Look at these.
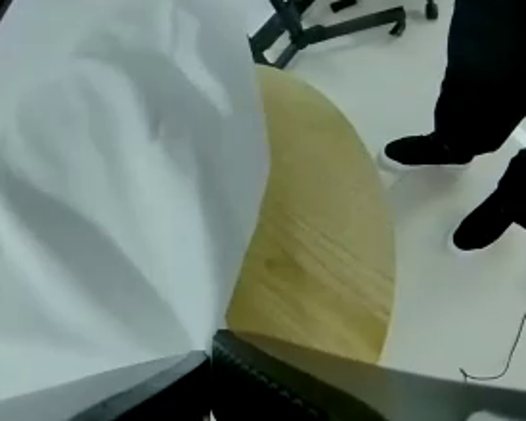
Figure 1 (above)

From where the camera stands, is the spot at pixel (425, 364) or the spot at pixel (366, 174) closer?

spot at pixel (366, 174)

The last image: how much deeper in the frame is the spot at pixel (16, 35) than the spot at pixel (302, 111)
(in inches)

14.4

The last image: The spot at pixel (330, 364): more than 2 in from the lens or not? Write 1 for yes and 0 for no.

1

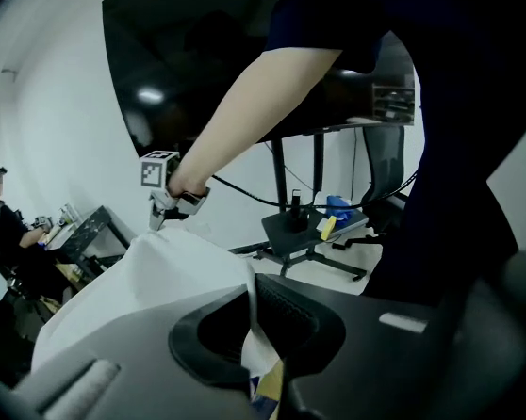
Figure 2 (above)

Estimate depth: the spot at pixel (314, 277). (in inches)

39.6

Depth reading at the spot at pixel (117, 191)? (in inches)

29.3

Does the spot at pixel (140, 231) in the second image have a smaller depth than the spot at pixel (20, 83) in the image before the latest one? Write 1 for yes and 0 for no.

0

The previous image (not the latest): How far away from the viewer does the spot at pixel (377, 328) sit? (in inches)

8.7

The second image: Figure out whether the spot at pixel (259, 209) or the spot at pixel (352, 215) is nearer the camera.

spot at pixel (352, 215)

